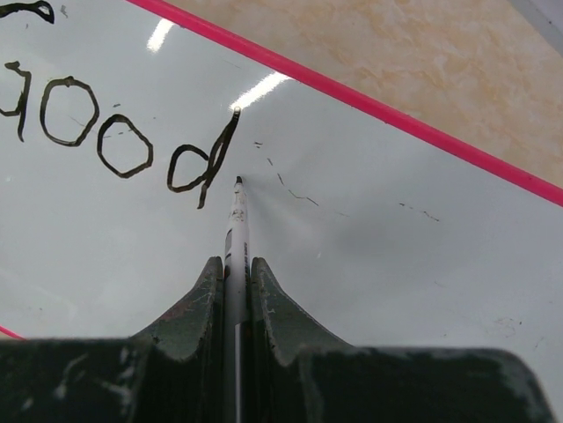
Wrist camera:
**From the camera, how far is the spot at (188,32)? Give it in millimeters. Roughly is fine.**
About 168 mm from the camera.

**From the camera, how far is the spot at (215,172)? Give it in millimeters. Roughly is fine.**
About 212 mm from the camera.

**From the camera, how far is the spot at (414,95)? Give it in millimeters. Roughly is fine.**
About 404 mm from the camera.

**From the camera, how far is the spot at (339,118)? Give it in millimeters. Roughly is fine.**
About 182 mm from the camera.

